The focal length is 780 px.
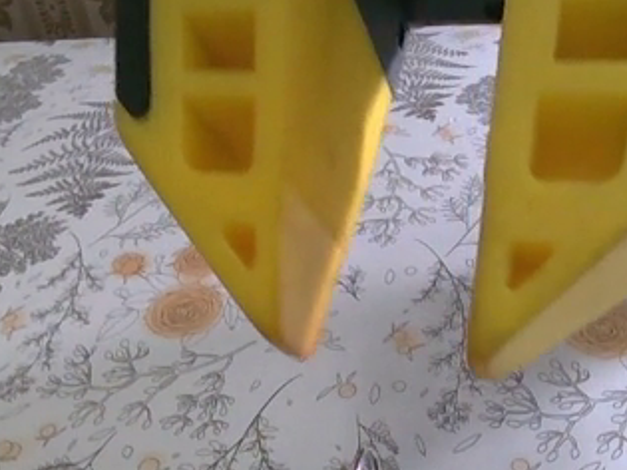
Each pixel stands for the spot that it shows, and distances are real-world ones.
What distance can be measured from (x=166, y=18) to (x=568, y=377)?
26.8 centimetres

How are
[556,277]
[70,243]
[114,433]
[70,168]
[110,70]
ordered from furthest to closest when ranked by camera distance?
[110,70]
[70,168]
[70,243]
[114,433]
[556,277]

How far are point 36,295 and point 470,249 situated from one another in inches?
9.10

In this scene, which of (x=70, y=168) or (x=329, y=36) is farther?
(x=70, y=168)

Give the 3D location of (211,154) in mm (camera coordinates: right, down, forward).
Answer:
(-14, -11, 109)

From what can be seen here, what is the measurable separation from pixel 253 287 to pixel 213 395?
0.826 ft

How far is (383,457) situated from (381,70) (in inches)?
7.82

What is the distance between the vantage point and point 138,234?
17.79 inches

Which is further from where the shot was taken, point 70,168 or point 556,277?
point 70,168

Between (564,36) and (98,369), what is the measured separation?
12.40 inches

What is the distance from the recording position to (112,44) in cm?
69.0

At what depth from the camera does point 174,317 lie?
0.388 m

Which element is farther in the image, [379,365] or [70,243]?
[70,243]

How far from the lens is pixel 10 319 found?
40.3 centimetres

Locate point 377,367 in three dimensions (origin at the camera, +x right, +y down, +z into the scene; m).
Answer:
(0.029, 0.059, 0.343)

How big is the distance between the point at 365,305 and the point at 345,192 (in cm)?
25.7

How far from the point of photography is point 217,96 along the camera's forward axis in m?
0.103

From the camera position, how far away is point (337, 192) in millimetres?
121

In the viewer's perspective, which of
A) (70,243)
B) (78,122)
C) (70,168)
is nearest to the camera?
(70,243)

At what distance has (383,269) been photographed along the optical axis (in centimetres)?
39.9

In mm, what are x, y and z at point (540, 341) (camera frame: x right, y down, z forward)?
(28, 13, 93)

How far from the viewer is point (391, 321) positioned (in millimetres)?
366

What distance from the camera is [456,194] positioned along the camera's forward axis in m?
0.445
